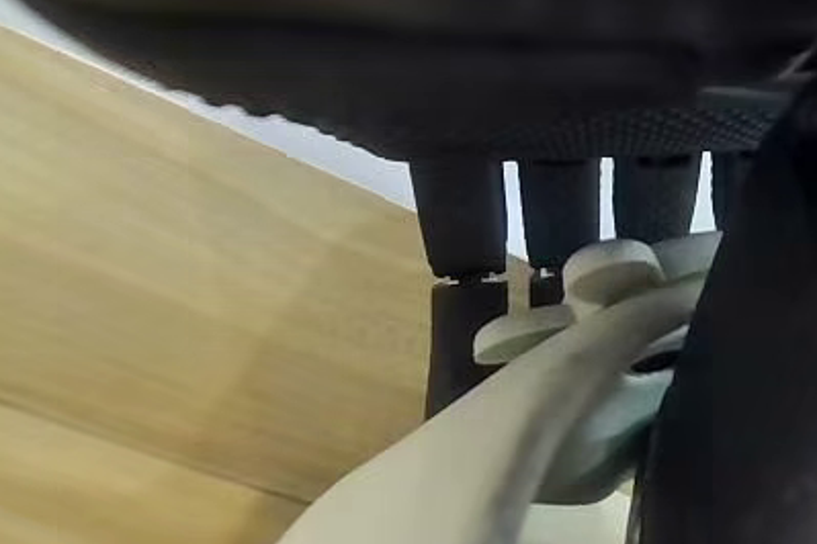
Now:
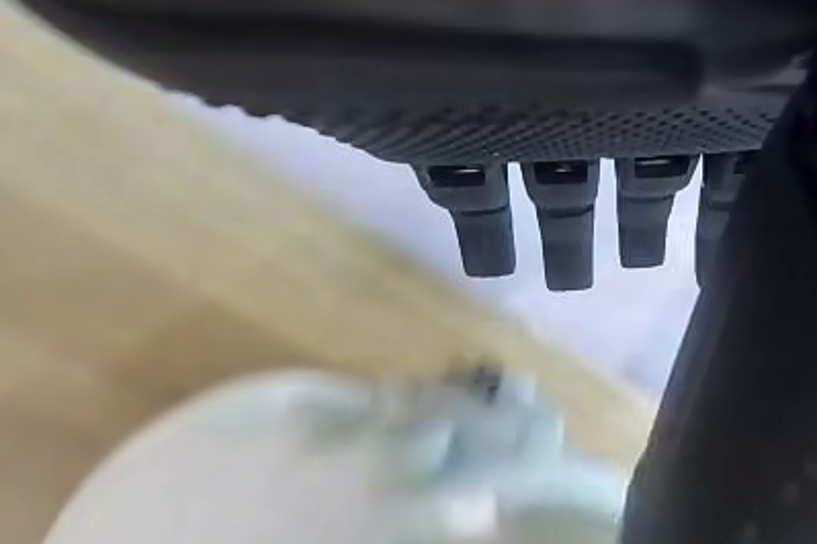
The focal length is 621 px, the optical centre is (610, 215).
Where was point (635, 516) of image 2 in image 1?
on the gripper
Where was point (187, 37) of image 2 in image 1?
on the gripper
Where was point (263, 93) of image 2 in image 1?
on the gripper
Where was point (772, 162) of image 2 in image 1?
on the gripper
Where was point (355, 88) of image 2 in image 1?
on the gripper
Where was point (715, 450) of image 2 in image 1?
on the gripper
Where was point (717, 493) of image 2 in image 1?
on the gripper
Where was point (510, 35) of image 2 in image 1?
on the gripper
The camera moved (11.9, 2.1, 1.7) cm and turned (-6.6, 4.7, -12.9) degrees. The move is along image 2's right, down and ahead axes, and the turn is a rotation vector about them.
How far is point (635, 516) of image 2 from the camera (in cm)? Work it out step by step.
In image 1: it moves with the camera, so can't triangulate
Depth by eye ≈ 7.7 cm
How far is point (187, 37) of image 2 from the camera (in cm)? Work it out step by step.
In image 1: it moves with the camera, so can't triangulate
Depth by eye ≈ 5.4 cm
